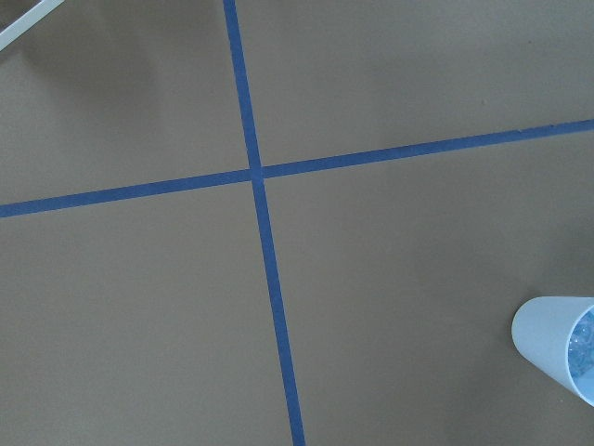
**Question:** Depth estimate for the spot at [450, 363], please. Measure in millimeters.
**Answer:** 370 millimeters.

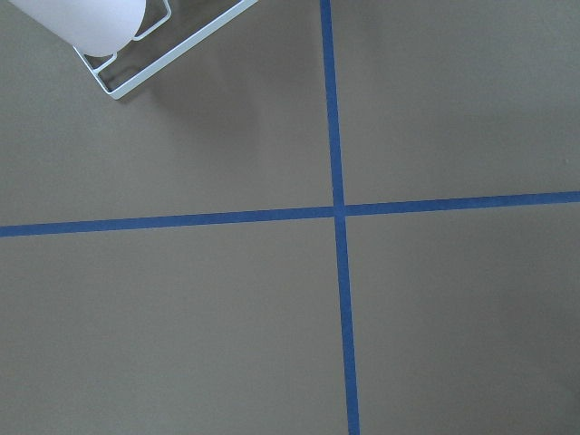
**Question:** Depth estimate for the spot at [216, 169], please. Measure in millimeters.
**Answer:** 391 millimeters.

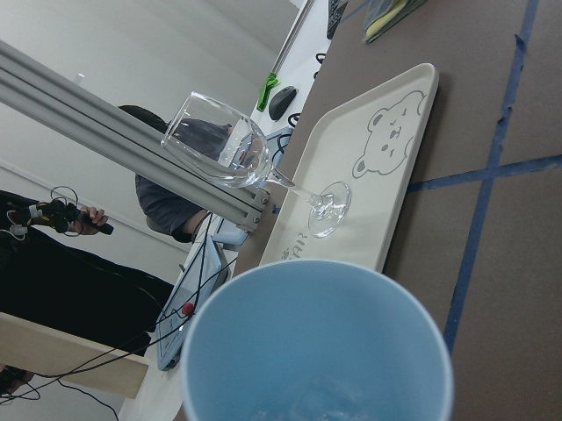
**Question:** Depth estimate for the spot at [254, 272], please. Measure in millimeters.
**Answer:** 186 millimeters.

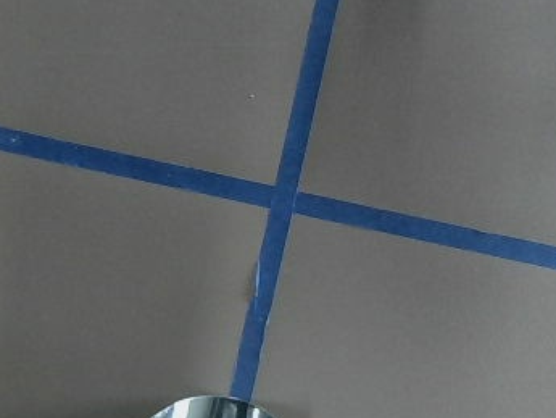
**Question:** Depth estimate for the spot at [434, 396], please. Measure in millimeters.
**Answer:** 323 millimeters.

